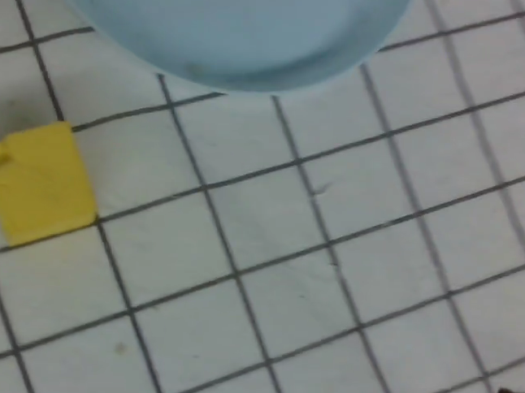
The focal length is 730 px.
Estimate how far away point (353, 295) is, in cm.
34.6
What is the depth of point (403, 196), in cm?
36.5
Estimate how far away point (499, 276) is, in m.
0.370
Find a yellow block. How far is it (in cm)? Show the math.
Position in the image: (32, 163)
Edges: (22, 131), (55, 234)
Span in pixels = √((55 - 22)² + (234 - 131)²) = 108 px
Actual span ≈ 4.1 cm
Depth = focal length × actual span / span in pixels = 730 × 4.1 / 108 = 27.7 cm
